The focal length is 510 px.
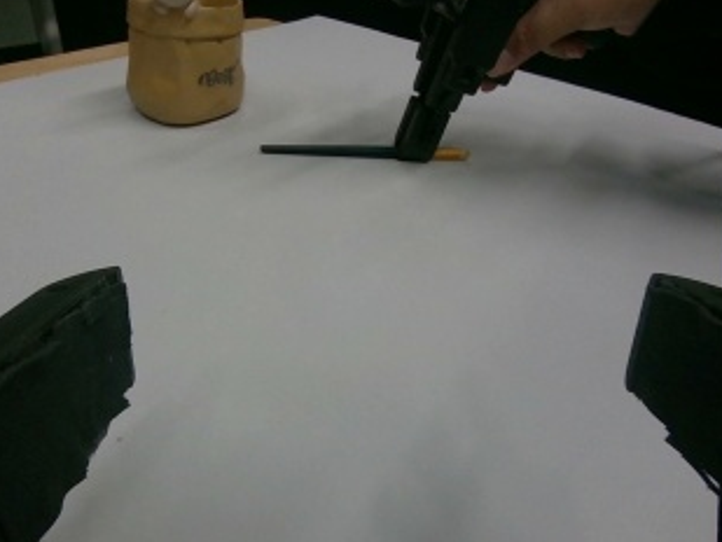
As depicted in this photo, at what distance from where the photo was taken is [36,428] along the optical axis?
2.49 inches

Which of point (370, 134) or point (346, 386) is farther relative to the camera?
point (370, 134)

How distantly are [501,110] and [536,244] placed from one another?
22.1 centimetres

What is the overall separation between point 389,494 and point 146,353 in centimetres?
10.6

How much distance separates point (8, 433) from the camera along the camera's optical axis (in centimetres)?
5.8

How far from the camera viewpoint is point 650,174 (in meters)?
0.41

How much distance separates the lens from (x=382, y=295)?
0.805 feet

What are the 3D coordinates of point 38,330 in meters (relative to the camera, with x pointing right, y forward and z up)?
(-0.045, 0.068, -0.008)

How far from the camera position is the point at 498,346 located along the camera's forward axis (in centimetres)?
23.0

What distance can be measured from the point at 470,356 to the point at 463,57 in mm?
176

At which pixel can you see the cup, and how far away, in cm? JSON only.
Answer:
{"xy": [185, 54], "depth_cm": 33.1}

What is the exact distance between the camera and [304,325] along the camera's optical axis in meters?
0.22

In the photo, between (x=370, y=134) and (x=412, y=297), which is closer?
(x=412, y=297)

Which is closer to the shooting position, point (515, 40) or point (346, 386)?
point (346, 386)

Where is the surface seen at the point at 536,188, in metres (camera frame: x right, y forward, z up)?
(0.123, 0.364, 0.058)

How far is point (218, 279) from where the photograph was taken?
9.30 inches

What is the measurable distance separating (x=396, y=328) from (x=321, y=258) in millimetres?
58

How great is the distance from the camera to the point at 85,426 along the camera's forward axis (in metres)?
0.07
